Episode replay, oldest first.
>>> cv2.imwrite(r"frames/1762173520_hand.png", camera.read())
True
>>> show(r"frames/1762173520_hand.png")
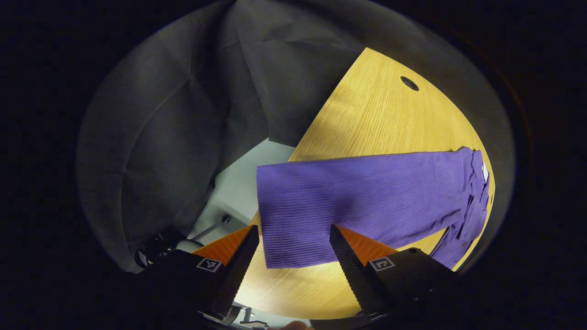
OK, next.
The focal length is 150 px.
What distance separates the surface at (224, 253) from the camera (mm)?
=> Close to 82 mm.
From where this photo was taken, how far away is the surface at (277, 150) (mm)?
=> It's roughly 850 mm from the lens.
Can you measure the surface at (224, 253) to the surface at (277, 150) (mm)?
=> Looks like 793 mm.
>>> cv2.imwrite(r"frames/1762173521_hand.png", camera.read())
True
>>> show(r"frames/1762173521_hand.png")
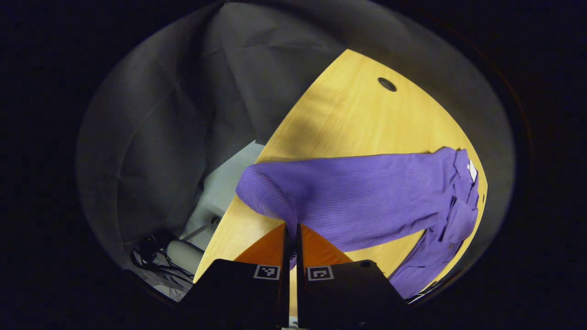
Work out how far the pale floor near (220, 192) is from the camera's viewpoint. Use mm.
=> Estimated at 745 mm.
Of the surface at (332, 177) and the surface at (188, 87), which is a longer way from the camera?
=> Probably the surface at (188, 87).
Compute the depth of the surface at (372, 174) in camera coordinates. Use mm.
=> 187 mm from the camera.
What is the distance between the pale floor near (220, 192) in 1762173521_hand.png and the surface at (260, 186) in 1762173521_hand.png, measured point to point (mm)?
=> I get 711 mm.
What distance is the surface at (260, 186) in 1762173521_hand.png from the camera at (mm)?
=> The camera is 154 mm from the surface at (260, 186) in 1762173521_hand.png.
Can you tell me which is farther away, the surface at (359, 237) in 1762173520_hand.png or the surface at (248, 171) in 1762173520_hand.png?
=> The surface at (248, 171) in 1762173520_hand.png is more distant.
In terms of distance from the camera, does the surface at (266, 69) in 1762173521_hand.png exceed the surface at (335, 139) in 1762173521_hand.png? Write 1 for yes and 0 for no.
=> 1
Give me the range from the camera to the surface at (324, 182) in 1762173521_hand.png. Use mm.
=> It's roughly 176 mm from the lens.
